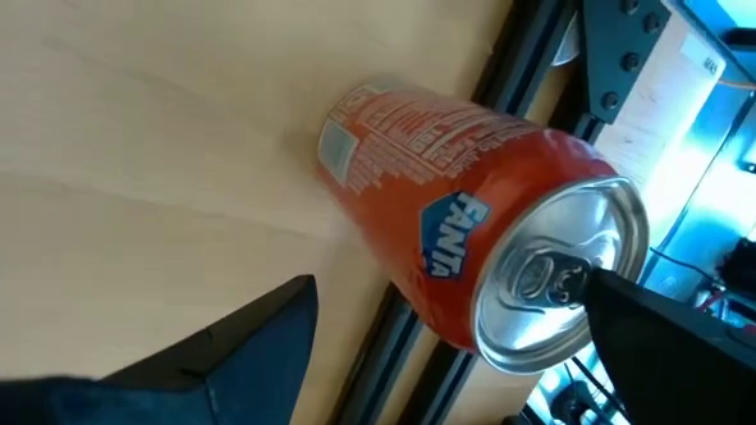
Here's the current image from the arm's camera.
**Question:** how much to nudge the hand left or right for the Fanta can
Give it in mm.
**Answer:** 4 right

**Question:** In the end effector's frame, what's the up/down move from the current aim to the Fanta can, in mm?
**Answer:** 19 up

